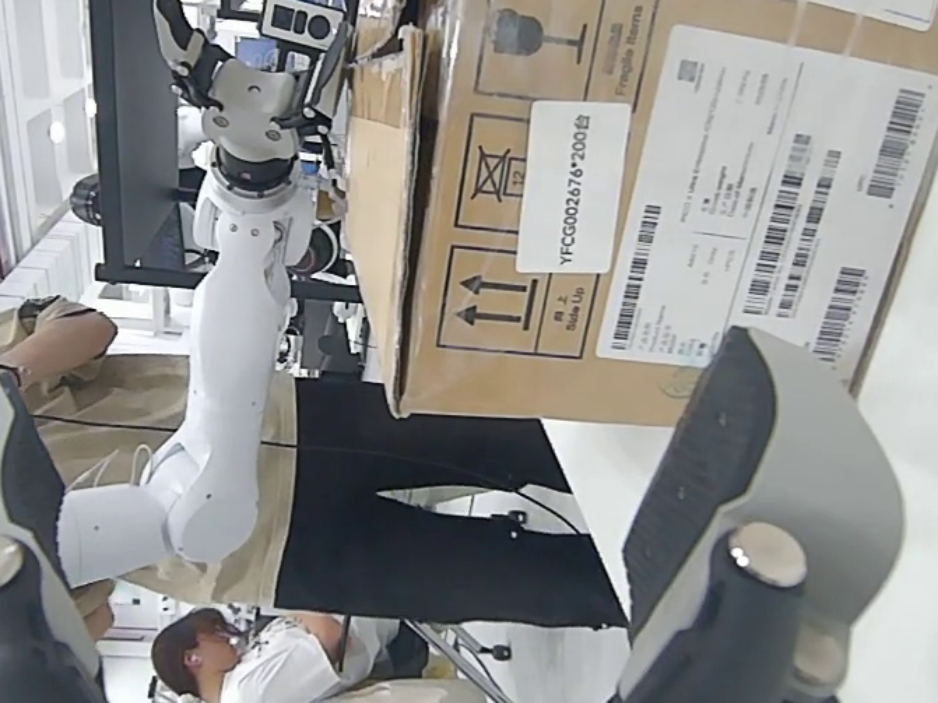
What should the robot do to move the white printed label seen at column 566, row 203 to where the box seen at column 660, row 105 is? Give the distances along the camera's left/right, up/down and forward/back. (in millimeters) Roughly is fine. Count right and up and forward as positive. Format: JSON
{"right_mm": 26, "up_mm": 28, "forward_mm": -9}
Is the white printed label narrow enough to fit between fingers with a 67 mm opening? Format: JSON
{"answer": true}
